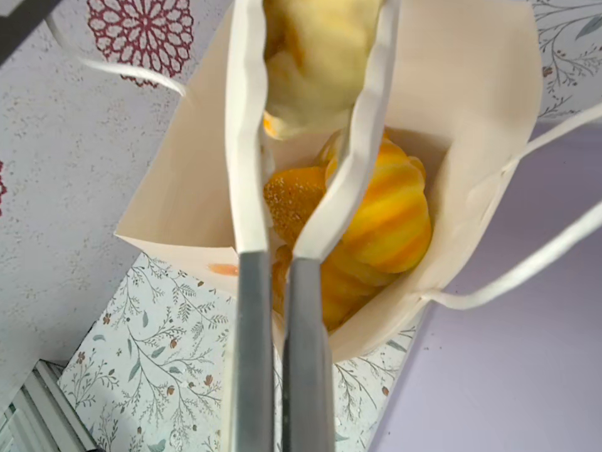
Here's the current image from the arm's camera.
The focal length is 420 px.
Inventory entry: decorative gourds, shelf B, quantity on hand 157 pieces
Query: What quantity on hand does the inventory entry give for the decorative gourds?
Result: 157 pieces
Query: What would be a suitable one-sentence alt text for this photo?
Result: A gripper holds a pale yellow item above a cream bag with orange and yellow pumpkin-like items inside.
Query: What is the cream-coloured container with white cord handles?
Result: A bag
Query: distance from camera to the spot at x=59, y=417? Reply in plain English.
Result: The depth at the spot at x=59, y=417 is 55 cm.
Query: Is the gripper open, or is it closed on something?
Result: Closed on something
